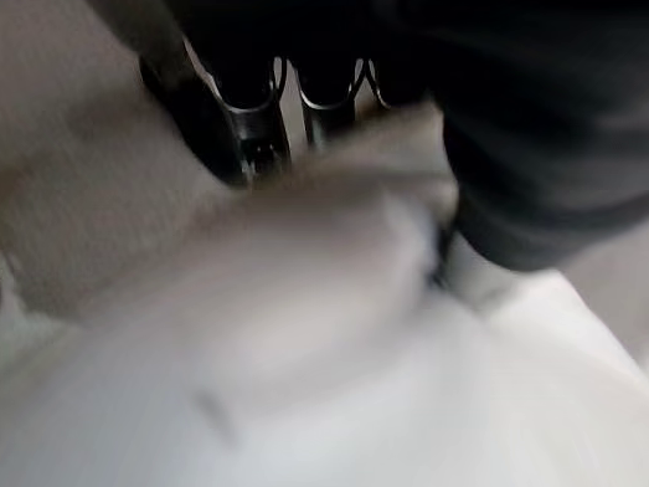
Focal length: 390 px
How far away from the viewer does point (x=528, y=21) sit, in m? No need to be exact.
0.05 metres.
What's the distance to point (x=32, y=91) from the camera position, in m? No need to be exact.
0.54 metres.
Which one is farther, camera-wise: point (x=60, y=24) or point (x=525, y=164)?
Point (x=60, y=24).
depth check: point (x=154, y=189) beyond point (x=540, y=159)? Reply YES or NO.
YES.
